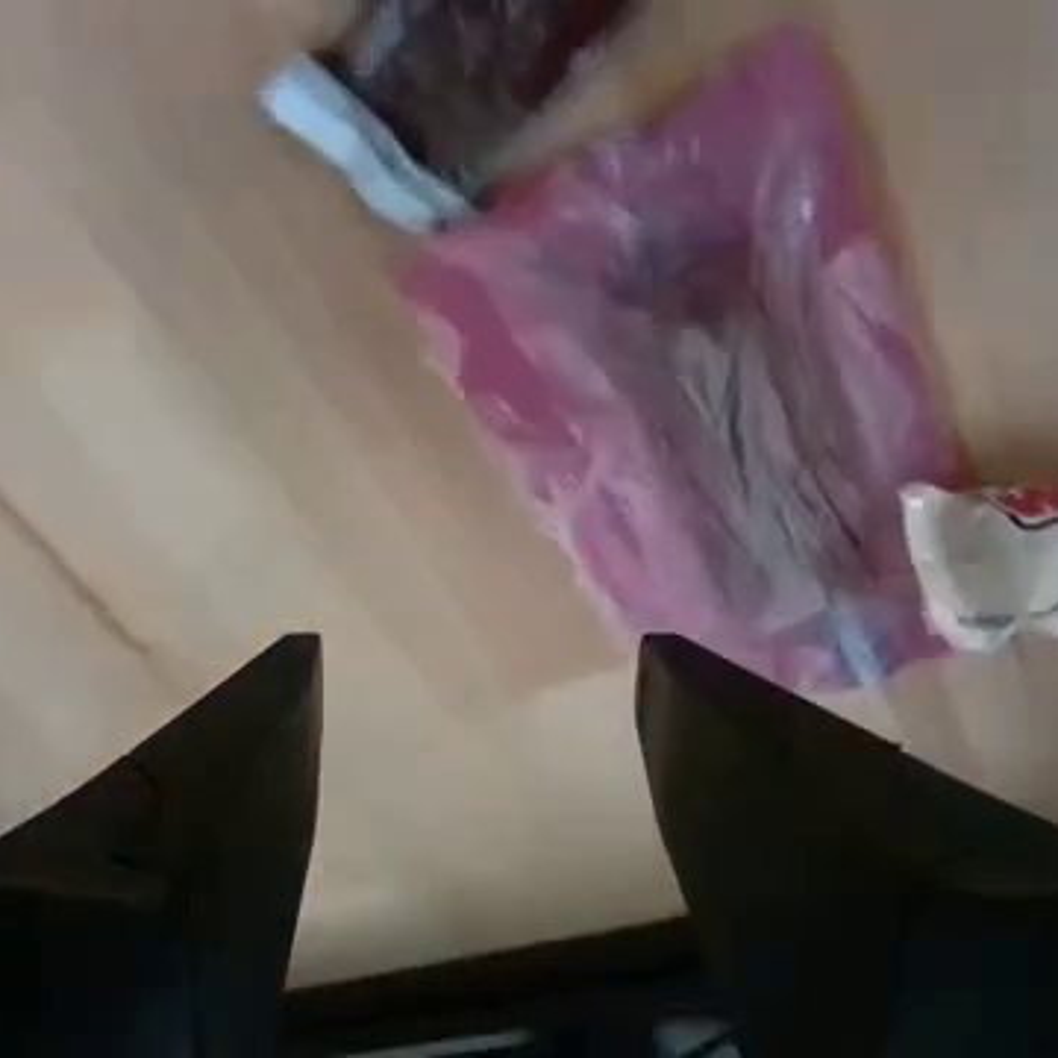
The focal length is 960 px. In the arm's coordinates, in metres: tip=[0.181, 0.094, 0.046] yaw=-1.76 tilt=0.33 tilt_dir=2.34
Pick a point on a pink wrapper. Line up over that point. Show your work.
Pink wrapper: at (668, 318)
Spot straight below the gripper: (545, 445)
Gap right in the picture ≈ 0.015 m
Gap up in the picture ≈ 0.023 m
Picture right, in the arm's axes = (cos(yaw), sin(yaw)) = (cos(-1.76), sin(-1.76)) = (-0.188, -0.982)
Picture up, in the arm's axes = (-sin(yaw), cos(yaw)) = (0.982, -0.188)
Move = gap right × picture right + gap up × picture up = 0.015 × (-0.188, -0.982) + 0.023 × (0.982, -0.188) = (0.020, -0.019) m
New position = tip + move = (0.181, 0.094) + (0.020, -0.019) = (0.201, 0.075) m
Length of the move = √(0.020² + (-0.019)²) = 0.028 m
Lined up before moving (within 0.02 m)? 0.028 ≥ 0.02, so no
